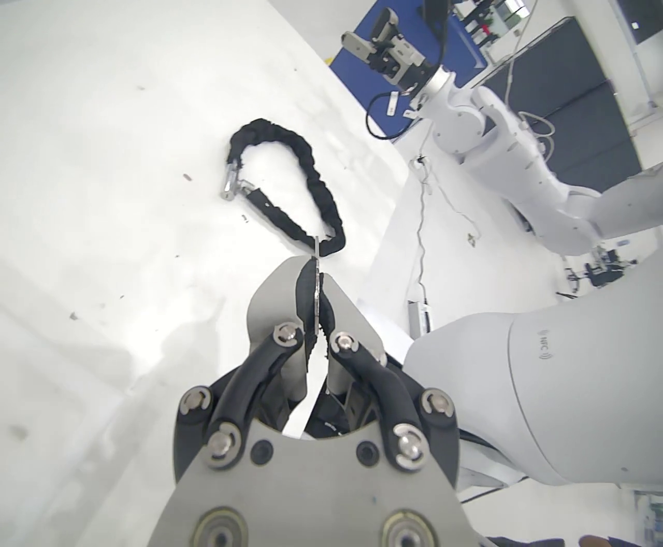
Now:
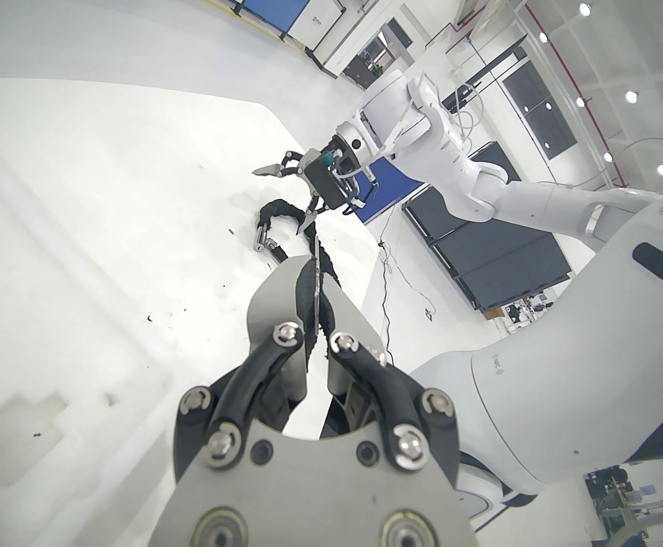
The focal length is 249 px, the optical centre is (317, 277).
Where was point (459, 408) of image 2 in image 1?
[483, 390]
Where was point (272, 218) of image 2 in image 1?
[248, 149]
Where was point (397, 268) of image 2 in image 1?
[438, 188]
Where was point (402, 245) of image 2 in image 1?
[447, 159]
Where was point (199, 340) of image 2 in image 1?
[144, 332]
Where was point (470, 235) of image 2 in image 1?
hidden
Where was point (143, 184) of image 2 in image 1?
[56, 132]
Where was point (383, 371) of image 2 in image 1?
on the gripper
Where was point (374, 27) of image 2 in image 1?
out of view
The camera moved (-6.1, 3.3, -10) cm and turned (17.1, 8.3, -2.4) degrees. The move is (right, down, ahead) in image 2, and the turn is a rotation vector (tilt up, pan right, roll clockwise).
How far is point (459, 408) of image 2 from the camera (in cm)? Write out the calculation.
Same point in image 1: (483, 390)
Lens distortion: small
Corrected for the turn = (483, 390) rotated by (-17.1, -8.3, 2.4) degrees = (456, 488)
Shift in y = 488 - 408 = 80 px
Pixels from centre = 488 - 277 = 211 px
Depth = (focal length · move down - pixels from centre · move ahead) / shift = (249 · 3.3 - 211 · (-10)) / 80 = (821.7 - (-2110)) / 80 = 2931.7 / 80 = 36.6 cm
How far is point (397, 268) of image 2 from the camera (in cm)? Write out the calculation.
Same point in image 1: (438, 188)
Lens distortion: small
Corrected for the turn = (438, 188) rotated by (-17.1, -8.3, 2.4) degrees = (393, 272)
Shift in x = 393 - 397 = -4 px, too small to triangulate
Depth ≈ 280.3 cm
